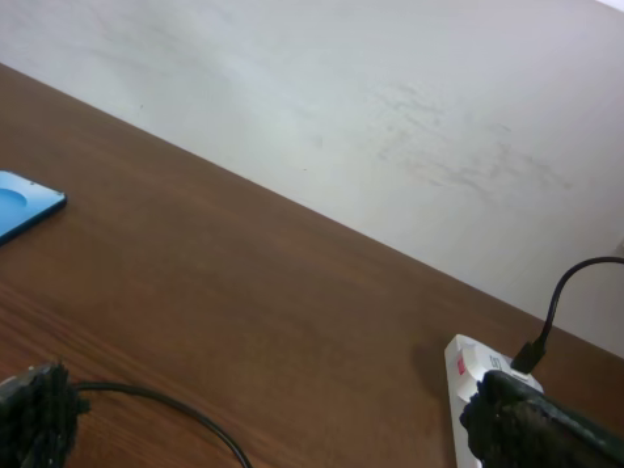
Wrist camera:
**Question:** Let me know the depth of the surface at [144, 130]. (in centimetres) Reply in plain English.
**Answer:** The surface at [144, 130] appears at a camera distance of 63.7 centimetres.

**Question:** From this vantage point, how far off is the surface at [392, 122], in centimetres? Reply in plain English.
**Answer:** The surface at [392, 122] sits 57.2 centimetres from the camera.

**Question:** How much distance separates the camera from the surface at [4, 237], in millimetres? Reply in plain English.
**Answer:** Seen from the camera, the surface at [4, 237] lies at a depth of 327 millimetres.

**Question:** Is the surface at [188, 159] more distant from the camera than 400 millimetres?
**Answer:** Yes

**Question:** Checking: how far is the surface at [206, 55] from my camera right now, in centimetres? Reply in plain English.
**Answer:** The z-distance from the camera to the surface at [206, 55] is 57.6 centimetres.

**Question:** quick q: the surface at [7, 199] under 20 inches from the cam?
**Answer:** Yes

